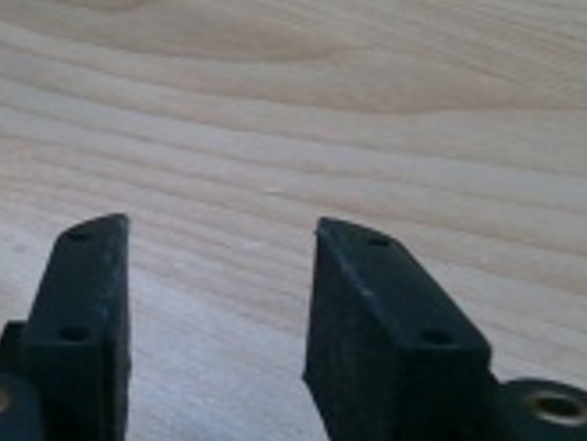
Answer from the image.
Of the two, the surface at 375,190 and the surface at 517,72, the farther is the surface at 517,72.
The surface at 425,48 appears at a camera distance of 20.2cm.
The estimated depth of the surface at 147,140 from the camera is 17.5cm.
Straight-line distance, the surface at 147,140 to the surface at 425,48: 7.4cm.
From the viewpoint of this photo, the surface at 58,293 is 8.0cm away.
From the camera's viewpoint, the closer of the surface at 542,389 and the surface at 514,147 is the surface at 542,389.
